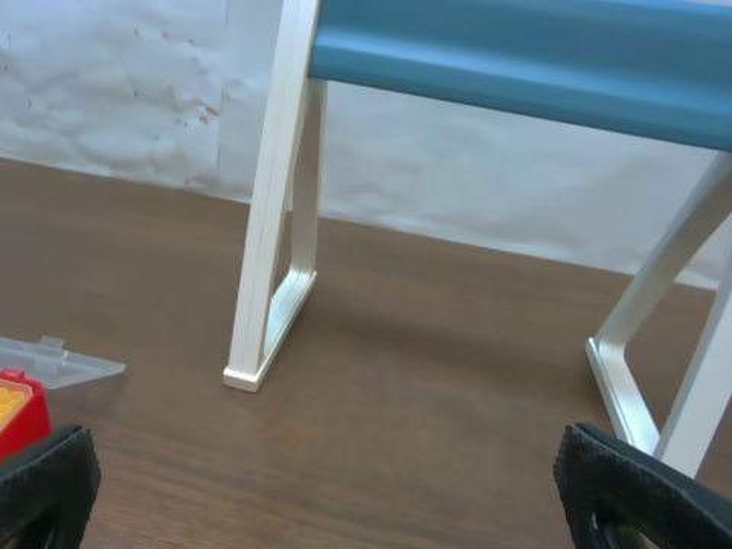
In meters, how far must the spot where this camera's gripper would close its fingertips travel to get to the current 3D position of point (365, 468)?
0.230

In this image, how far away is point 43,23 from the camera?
566 millimetres

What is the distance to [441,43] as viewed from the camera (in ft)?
0.923

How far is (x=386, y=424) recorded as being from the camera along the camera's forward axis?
34.6cm

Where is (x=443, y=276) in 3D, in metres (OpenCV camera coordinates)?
(0.083, 0.003, 0.552)

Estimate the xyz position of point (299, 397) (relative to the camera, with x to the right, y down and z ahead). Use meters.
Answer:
(-0.048, 0.088, 0.354)

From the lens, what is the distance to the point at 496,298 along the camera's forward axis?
52.7 centimetres

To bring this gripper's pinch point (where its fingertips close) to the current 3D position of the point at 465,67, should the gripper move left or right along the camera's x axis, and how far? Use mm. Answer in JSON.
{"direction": "right", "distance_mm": 62}

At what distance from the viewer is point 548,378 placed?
42.4cm

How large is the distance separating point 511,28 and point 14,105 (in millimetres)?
637

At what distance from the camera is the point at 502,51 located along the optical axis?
10.87 inches

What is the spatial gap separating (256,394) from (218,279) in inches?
6.27

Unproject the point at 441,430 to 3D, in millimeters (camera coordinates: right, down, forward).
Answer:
(52, 109, 351)

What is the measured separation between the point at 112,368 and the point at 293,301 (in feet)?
0.511

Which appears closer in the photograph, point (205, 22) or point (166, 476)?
point (166, 476)

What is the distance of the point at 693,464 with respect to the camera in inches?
12.35

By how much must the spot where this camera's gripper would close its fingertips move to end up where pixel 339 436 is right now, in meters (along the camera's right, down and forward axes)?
(-0.010, 0.076, 0.231)

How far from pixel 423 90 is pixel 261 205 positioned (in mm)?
119

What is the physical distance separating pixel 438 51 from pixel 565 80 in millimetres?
69

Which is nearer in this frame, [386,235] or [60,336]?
[60,336]

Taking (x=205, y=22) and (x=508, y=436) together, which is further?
(x=205, y=22)

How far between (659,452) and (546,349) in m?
0.151

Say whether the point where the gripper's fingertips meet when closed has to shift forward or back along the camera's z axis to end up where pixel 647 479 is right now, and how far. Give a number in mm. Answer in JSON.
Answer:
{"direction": "back", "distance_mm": 23}

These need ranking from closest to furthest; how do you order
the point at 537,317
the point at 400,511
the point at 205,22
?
the point at 400,511
the point at 537,317
the point at 205,22

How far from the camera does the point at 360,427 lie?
340mm

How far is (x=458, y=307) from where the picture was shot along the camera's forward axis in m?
0.500

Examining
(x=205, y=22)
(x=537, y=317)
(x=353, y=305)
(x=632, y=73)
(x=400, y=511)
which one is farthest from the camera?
(x=205, y=22)
